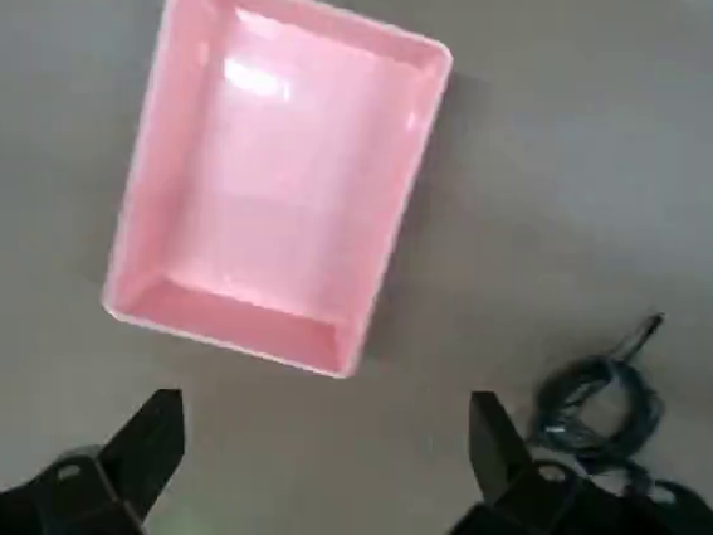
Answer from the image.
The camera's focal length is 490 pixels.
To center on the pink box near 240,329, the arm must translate left.
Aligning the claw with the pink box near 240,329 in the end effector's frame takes 4.5 inches to the left and 3.2 inches down.
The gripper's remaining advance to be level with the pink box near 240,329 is 12.9 inches.
